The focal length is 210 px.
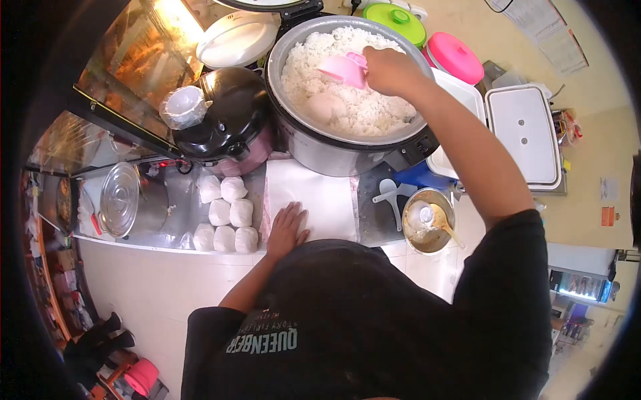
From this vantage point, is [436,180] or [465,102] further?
[436,180]

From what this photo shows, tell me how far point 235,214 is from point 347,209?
0.332 meters

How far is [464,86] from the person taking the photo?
1.569 ft

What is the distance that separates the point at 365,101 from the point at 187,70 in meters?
0.532

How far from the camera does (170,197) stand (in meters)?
0.529

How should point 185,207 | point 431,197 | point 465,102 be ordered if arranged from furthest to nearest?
point 431,197 → point 185,207 → point 465,102

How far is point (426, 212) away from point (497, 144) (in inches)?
17.62

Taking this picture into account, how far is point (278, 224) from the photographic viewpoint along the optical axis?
1.851ft

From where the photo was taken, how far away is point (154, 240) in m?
0.504

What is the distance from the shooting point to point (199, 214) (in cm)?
54.1

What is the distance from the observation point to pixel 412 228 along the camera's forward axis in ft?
2.179

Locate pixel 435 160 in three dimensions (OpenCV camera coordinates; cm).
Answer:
(23.0, -9.1, 42.9)

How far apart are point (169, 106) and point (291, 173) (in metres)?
0.407

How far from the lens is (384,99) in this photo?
16.01 inches

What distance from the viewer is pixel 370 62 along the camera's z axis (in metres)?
0.266

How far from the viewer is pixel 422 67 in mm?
381

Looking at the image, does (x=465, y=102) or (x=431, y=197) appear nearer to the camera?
(x=465, y=102)

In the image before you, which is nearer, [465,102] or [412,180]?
[465,102]

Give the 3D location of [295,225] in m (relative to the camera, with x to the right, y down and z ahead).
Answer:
(-0.113, 0.072, 0.565)

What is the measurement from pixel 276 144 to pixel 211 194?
0.810 feet

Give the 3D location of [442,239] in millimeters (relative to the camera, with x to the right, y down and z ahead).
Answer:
(369, 137, 634)

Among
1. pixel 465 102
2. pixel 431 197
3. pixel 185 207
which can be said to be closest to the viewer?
pixel 465 102

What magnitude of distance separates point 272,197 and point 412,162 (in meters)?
0.413
